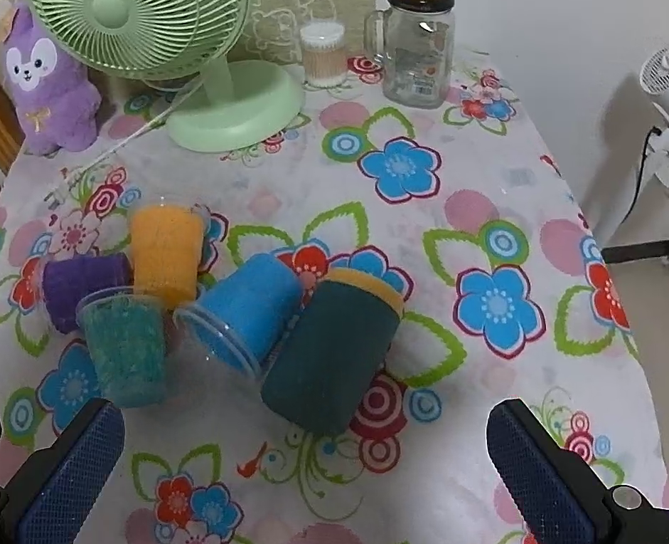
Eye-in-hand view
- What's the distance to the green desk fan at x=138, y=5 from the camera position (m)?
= 0.269
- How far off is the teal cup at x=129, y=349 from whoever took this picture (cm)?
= 28.7
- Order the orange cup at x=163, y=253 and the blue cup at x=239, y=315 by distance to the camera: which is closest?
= blue cup
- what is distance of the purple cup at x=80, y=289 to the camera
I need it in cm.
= 31.6
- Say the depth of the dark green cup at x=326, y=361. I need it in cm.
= 27.8
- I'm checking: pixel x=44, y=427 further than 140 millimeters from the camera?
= Yes.
